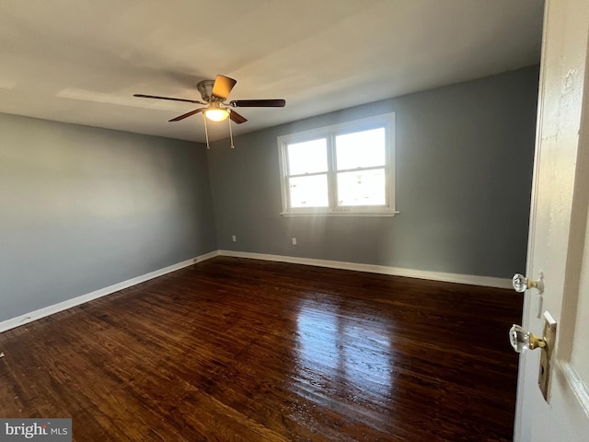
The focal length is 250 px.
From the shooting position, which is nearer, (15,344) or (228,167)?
(15,344)

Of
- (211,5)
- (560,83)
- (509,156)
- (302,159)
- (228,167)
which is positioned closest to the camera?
(560,83)

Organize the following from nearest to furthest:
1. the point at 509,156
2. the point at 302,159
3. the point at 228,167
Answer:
the point at 509,156
the point at 302,159
the point at 228,167

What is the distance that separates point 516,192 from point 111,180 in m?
5.28

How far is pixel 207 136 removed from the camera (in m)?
4.42

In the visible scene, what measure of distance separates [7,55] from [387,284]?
13.6 feet

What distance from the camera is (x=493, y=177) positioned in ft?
9.30

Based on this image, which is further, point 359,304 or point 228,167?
point 228,167

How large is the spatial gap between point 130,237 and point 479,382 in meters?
4.54

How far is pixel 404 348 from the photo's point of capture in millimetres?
2029

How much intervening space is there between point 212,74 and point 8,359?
3.19m

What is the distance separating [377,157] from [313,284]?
78.9 inches

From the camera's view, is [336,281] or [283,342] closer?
[283,342]

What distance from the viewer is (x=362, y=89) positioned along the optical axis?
9.48ft

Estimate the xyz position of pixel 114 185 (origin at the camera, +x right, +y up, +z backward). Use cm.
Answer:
(-271, 53, -374)

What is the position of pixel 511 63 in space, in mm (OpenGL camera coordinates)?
(2147, 1555, -2457)

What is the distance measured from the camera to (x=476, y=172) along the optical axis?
115 inches

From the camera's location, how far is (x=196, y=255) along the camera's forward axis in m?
5.02

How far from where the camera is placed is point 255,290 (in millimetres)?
3422

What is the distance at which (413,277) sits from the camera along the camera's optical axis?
3424 millimetres

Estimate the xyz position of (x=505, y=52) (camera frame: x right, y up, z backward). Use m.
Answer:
(1.88, 1.51, -2.21)

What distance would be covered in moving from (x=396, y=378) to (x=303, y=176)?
10.3 ft

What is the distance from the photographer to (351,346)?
2.11 meters
